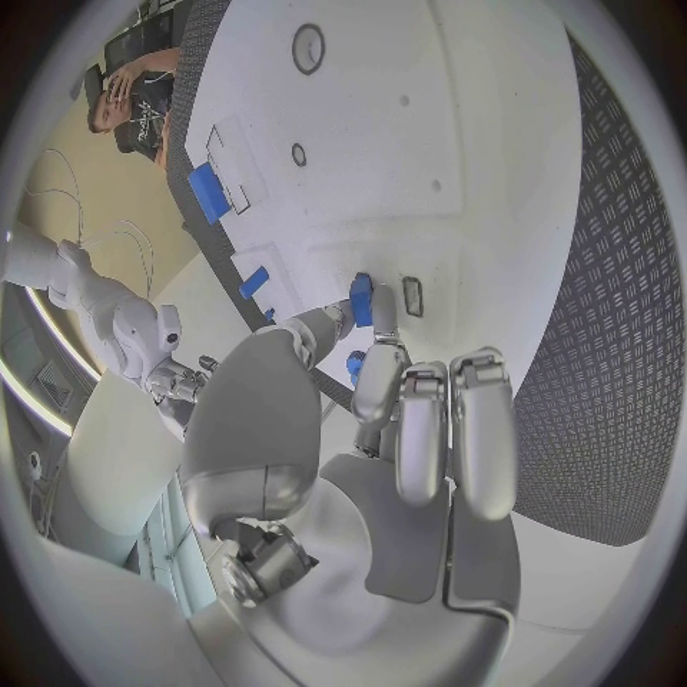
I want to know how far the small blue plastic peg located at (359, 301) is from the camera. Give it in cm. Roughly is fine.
About 12 cm

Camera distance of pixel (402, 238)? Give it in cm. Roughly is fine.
About 9 cm

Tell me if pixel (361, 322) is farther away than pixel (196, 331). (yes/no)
No

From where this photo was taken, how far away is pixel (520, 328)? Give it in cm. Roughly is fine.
About 8 cm

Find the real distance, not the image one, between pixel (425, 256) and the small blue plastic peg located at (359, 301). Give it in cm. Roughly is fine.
About 5 cm

